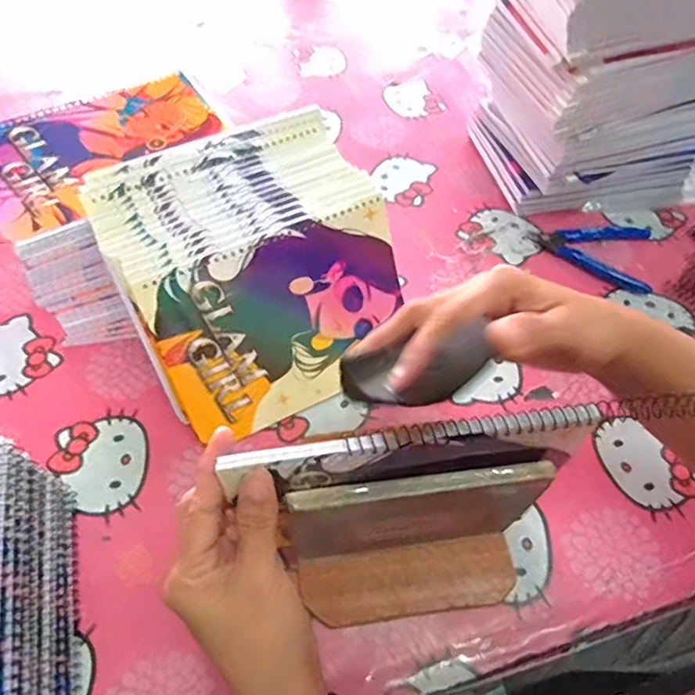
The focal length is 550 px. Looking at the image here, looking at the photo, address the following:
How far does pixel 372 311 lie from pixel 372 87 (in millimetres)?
409

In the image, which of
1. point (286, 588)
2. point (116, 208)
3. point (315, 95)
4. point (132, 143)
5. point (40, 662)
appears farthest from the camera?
point (315, 95)

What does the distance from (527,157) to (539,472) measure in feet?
1.251

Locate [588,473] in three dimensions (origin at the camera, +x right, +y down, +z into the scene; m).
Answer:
(0.187, 0.098, 0.431)

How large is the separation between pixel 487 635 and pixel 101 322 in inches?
15.23

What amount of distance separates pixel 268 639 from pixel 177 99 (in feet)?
1.473

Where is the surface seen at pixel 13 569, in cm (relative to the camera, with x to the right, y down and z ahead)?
(-18.3, 12.2, 30.4)

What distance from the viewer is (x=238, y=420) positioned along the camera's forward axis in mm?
436

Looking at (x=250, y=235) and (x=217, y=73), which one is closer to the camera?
(x=250, y=235)

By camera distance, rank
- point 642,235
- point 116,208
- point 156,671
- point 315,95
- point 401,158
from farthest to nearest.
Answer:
point 315,95
point 401,158
point 642,235
point 116,208
point 156,671

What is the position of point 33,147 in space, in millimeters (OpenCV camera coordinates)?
(-262, -167, 462)

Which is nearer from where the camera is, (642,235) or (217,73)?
(642,235)

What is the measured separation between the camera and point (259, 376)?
435 mm

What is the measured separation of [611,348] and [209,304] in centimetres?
26.5

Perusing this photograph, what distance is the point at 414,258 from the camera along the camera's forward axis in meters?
0.554

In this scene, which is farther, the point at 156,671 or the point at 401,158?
the point at 401,158

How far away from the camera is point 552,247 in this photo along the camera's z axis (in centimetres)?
56.1

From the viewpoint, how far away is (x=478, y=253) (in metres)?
0.557

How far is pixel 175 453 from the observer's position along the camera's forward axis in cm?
43.4

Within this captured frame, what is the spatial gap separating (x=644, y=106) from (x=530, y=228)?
144 mm

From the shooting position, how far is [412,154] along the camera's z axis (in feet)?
2.133

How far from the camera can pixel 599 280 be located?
0.540 metres

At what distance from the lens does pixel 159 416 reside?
451mm
